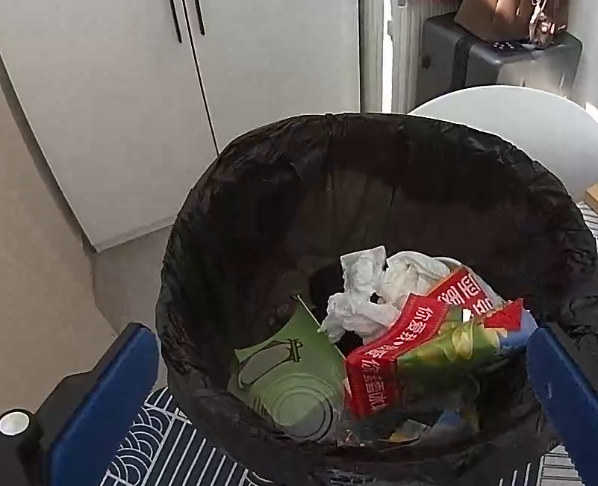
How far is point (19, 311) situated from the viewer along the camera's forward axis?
0.719 meters

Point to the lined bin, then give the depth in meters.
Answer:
(385,190), 0.356 meters

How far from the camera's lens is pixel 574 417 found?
0.265 feet

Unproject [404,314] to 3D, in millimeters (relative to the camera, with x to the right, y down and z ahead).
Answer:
(65, 46, 282)

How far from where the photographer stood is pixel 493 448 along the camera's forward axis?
15.3 centimetres

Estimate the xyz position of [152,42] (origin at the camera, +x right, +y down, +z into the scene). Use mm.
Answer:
(-387, -503, 1064)

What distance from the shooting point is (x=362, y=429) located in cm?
27.9

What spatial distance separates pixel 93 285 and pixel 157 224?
0.301 metres

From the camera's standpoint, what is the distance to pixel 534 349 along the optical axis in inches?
4.03

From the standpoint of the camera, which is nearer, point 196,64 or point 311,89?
point 196,64

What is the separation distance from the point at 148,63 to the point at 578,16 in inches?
45.93

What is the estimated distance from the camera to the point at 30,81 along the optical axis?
0.990 meters

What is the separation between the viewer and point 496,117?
53.4cm

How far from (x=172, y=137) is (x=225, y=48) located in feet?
0.999

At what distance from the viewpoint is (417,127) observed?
0.305m

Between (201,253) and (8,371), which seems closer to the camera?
(201,253)

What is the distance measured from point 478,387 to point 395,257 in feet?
0.378

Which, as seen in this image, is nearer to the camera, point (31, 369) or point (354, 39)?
point (31, 369)
